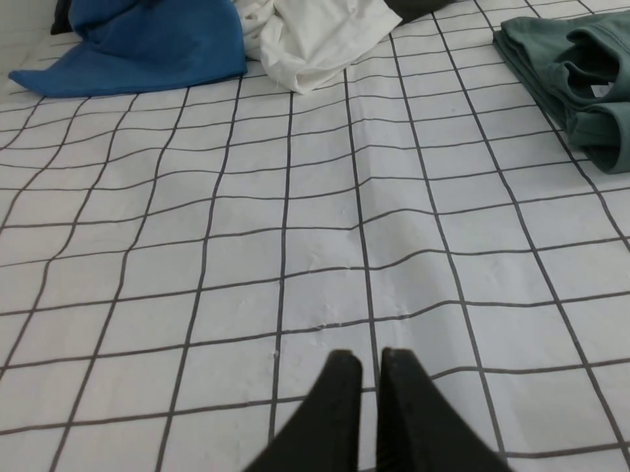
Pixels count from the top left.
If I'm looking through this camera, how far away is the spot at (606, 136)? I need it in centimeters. About 35.5 centimeters
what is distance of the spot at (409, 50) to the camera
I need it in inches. About 21.5 inches
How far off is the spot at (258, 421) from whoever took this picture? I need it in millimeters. About 265 millimeters
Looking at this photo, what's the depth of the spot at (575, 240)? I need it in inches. About 12.5 inches
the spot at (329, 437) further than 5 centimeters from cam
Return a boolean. True
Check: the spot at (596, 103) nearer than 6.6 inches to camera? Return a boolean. False
